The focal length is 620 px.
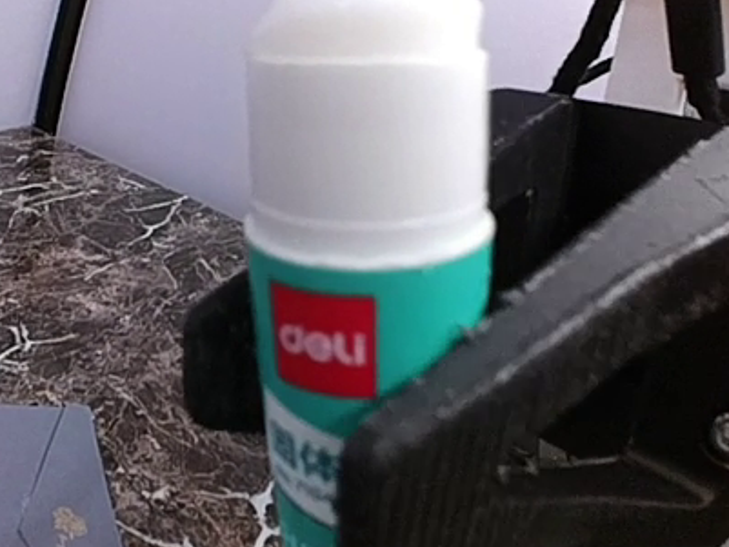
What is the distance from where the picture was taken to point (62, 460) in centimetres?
35.0

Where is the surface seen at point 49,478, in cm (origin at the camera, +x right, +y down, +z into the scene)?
(-19.0, 12.6, 33.3)

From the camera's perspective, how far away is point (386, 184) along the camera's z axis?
0.161 ft

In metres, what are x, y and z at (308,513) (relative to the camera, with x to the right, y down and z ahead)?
(-0.006, 0.026, 0.064)

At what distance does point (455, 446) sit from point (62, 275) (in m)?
0.557

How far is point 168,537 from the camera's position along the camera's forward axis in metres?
0.336

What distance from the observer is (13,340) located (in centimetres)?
42.9

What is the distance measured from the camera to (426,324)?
5.6 cm

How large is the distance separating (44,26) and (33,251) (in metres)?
0.463

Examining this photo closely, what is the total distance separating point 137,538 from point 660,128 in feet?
1.118

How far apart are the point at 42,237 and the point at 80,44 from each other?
0.445m

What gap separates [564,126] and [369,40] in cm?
9.2

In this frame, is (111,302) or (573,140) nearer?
(573,140)

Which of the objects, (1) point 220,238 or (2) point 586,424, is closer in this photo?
(2) point 586,424

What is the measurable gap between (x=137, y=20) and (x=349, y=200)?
3.015ft

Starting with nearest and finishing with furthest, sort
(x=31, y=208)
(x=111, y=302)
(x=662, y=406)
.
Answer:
(x=662, y=406), (x=111, y=302), (x=31, y=208)

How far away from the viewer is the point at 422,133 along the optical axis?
4.7cm

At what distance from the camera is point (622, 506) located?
7.5 centimetres

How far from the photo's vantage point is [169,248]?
25.87 inches

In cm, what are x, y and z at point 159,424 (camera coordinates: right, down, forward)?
(-14.5, 10.8, 42.0)

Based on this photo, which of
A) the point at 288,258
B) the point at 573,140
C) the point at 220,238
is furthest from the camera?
the point at 220,238

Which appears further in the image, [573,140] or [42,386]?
[42,386]

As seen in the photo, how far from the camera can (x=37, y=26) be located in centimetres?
79.3
